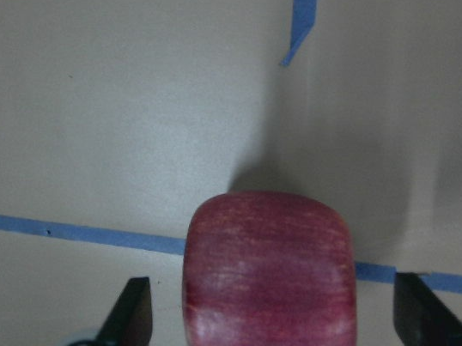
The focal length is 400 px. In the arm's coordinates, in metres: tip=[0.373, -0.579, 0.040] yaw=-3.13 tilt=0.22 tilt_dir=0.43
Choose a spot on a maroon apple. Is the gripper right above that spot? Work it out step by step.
Maroon apple: pixel (270, 272)
Going straight down, the gripper lands at: (269, 283)
Error right in the image ≈ 0.002 m
Error up in the image ≈ 0.017 m
Image right, in the arm's axes = (cos(yaw), sin(yaw)) = (cos(-3.13), sin(-3.13)) = (-1.000, -0.012)
Image up, in the arm's axes = (-sin(yaw), cos(yaw)) = (0.012, -1.000)
Move = error right × image right + error up × image up = 0.002 × (-1.000, -0.012) + 0.017 × (0.012, -1.000) = (-0.002, -0.017) m
Goal = tip + move = (0.373, -0.579) + (-0.002, -0.017) = (0.371, -0.596) m
Distance to move = √((-0.002)² + (-0.017)²) = 0.017 m
Lined up (within 0.02 m)? 0.017 < 0.02, so yes
